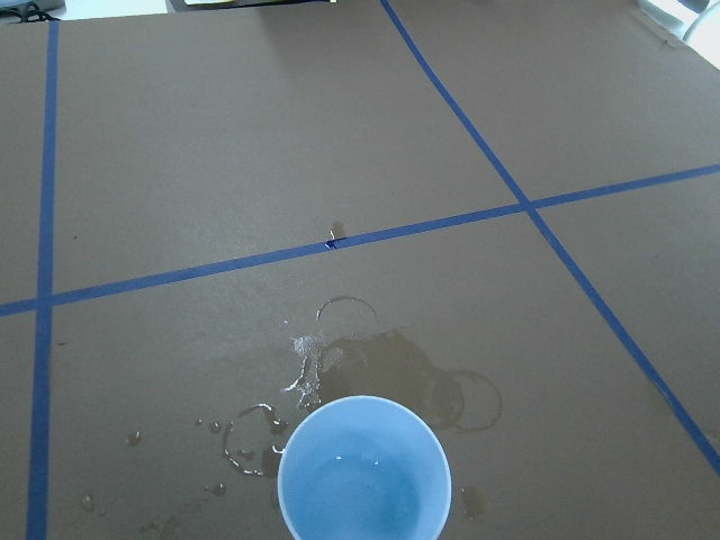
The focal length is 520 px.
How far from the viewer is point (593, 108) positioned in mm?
583

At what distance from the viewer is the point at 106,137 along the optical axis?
1.550 ft

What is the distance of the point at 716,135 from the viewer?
577 mm

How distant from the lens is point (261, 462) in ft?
1.011

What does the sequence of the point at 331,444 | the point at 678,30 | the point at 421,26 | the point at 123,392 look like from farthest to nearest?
the point at 678,30 → the point at 421,26 → the point at 123,392 → the point at 331,444

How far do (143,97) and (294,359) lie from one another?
12.97 inches

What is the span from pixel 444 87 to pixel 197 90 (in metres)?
0.266

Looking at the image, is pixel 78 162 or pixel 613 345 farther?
pixel 78 162

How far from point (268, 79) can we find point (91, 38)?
20.4cm

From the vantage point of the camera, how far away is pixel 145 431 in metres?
0.313

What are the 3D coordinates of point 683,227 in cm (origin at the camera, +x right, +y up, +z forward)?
(29.8, 3.7, 47.7)

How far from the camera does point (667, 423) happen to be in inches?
13.85

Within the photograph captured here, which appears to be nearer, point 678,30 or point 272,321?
point 272,321

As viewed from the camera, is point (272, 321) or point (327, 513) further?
point (272, 321)

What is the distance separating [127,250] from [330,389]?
191mm

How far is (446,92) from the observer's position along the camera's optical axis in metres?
0.573

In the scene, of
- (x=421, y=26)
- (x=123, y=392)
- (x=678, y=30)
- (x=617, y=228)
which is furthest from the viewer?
(x=678, y=30)

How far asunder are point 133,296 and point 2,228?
126 mm

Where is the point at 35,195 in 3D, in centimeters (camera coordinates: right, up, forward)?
(-26.4, 5.9, 42.1)

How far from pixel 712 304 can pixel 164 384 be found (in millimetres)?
425

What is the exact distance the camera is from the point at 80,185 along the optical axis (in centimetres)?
43.3

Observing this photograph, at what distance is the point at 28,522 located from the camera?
277 millimetres

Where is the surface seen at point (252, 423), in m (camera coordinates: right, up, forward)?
(-0.067, -0.097, 0.323)
